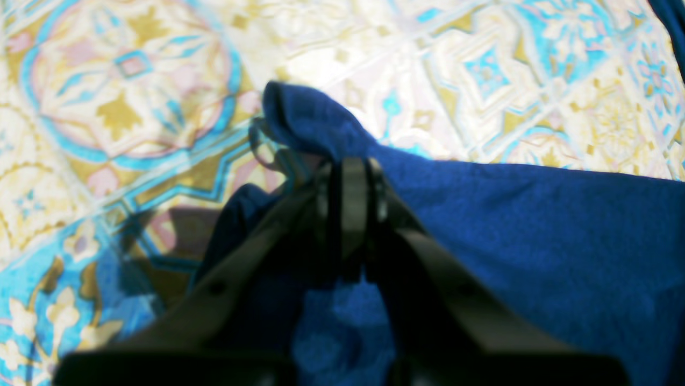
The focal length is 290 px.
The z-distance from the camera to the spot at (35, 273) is 12 centimetres.
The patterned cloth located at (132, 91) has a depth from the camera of 13 centimetres.
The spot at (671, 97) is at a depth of 25 centimetres.
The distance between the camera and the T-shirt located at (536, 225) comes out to 17 centimetres.
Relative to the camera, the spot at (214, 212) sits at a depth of 14 centimetres.
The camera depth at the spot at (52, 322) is 12 centimetres.
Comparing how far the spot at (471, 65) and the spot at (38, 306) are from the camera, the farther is the spot at (471, 65).
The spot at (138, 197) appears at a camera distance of 13 centimetres.
